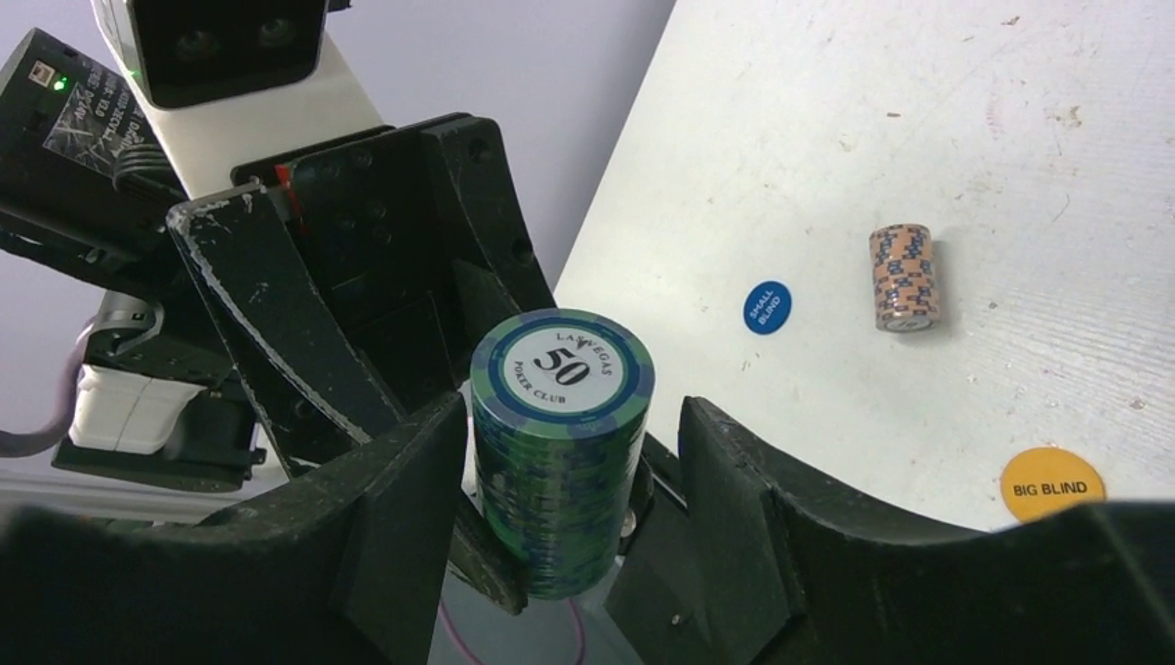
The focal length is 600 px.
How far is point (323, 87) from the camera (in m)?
0.17
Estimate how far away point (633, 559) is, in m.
0.58
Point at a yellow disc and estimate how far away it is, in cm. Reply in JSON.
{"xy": [1050, 478], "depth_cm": 33.7}
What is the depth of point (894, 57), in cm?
49.6
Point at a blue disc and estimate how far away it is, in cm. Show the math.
Location: (769, 301)
Edges: (748, 326), (786, 288)
Apparent size = √((786 − 748)² + (326 − 288)²) = 54 px
True size ≈ 4.7 cm
Distance from the camera = focal length × true size / apparent size = 600 × 4.7 / 54 = 52.2 cm
